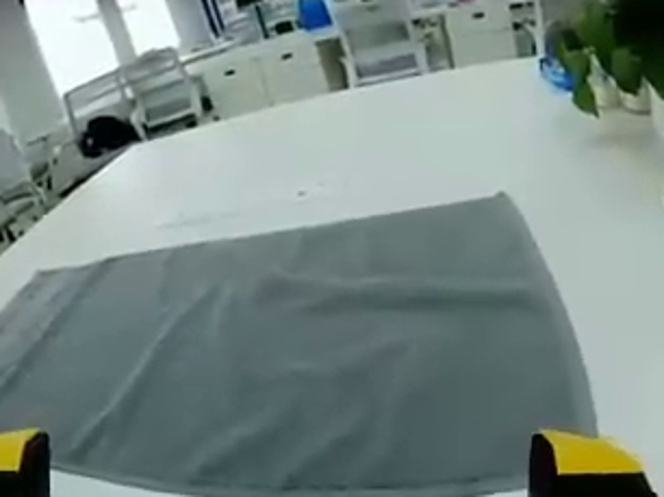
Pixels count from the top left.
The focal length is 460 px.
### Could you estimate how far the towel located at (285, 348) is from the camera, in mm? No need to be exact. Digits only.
376

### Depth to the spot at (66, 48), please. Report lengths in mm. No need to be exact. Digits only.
4631

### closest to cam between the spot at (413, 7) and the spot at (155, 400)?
spot at (155, 400)

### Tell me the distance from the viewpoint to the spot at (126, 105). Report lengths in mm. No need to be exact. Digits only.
2818

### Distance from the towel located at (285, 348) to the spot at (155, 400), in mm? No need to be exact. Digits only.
120

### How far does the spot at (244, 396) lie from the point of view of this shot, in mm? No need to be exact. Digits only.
337

